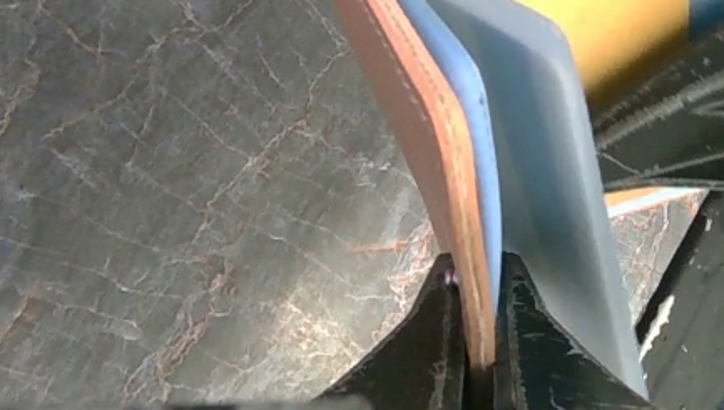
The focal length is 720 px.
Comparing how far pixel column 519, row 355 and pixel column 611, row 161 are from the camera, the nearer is pixel column 519, row 355.
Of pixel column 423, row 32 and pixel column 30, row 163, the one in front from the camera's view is pixel column 423, row 32.
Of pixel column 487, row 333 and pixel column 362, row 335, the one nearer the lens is pixel column 487, row 333.
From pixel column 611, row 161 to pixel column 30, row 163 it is 0.138 m.
